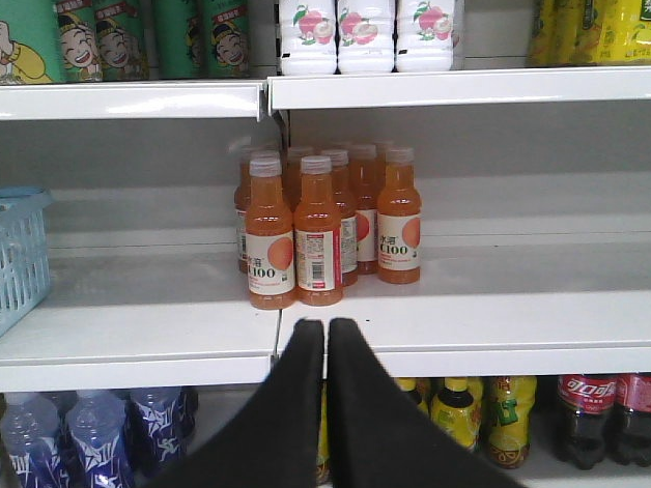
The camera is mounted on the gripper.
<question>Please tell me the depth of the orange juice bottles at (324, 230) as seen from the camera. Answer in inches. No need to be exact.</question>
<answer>26 in</answer>
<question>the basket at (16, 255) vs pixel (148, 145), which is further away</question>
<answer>pixel (148, 145)</answer>
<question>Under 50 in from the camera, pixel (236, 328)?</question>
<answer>yes</answer>
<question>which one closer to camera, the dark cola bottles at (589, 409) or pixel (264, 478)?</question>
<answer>pixel (264, 478)</answer>
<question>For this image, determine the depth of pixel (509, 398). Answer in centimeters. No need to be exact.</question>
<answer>76 cm</answer>
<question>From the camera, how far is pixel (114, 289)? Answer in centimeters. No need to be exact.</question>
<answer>75 cm</answer>
